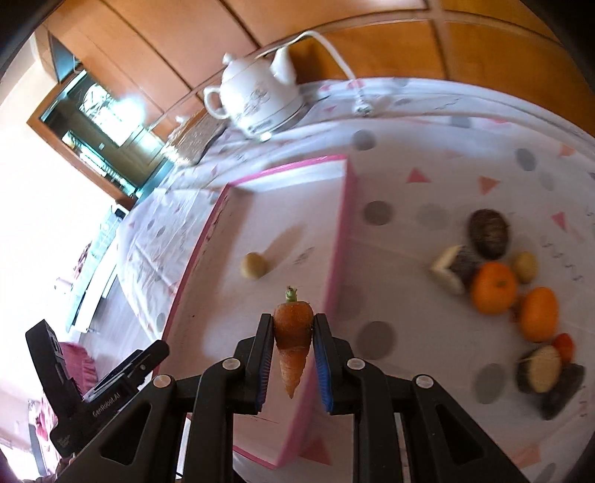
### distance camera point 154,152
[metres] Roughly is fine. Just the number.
3.27

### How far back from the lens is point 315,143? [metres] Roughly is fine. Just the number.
0.29

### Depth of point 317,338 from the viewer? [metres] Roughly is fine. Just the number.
0.10

